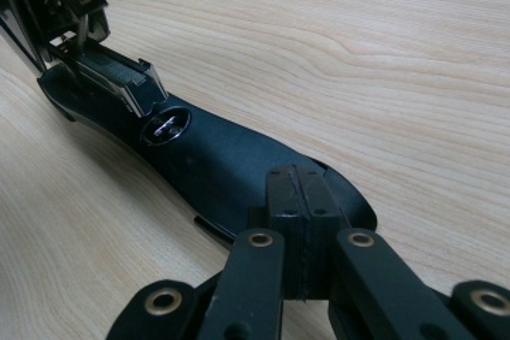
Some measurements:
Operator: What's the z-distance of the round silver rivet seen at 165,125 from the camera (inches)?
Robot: about 6.1 in
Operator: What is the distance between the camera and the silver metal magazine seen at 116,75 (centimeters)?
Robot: about 14.1 cm
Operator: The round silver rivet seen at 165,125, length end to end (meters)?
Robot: about 0.026 m
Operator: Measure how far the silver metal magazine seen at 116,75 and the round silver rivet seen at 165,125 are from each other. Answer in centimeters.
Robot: about 3.1 cm
